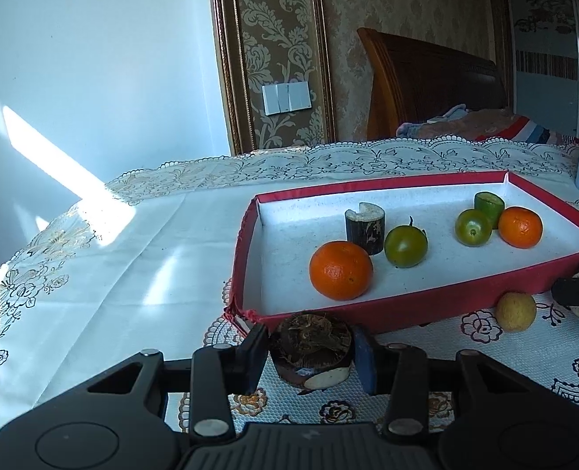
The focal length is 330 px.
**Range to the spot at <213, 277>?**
10.7 inches

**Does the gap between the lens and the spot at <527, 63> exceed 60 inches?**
yes

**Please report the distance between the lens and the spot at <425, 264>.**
9.9 inches

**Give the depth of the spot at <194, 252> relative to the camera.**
12.4 inches

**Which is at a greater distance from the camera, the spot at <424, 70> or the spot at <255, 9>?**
the spot at <424, 70>

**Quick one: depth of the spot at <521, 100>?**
106.7 inches

